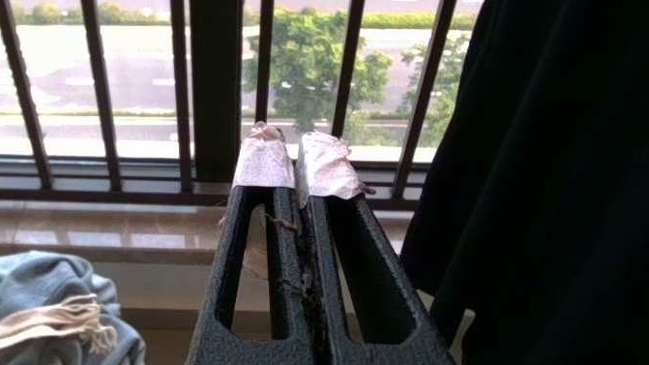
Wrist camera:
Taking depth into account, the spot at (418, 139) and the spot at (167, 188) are 0.51 m apart.
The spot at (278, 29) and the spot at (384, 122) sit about 0.30 m from each other.
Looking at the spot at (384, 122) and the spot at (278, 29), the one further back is the spot at (384, 122).
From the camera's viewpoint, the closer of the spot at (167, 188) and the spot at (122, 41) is the spot at (122, 41).
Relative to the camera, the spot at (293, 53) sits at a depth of 1.10 m.
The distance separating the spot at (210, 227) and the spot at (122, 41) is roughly 0.40 m.
